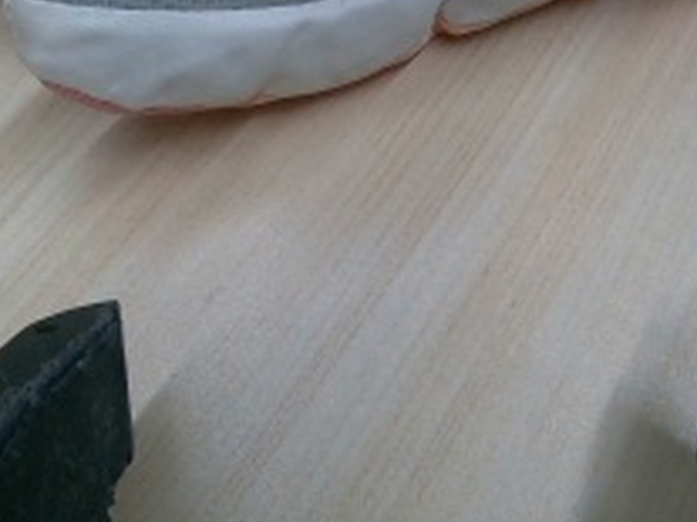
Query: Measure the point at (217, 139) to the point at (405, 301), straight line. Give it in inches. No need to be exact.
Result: approx 2 inches
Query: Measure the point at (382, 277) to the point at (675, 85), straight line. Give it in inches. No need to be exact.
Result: approx 3 inches
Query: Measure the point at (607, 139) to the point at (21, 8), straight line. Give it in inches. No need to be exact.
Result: approx 4 inches
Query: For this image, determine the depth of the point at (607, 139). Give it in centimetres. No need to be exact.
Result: Close to 13 centimetres.
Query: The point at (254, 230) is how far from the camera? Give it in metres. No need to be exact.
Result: About 0.12 metres from the camera.
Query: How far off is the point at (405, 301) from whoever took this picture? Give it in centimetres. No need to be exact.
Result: Approximately 11 centimetres.
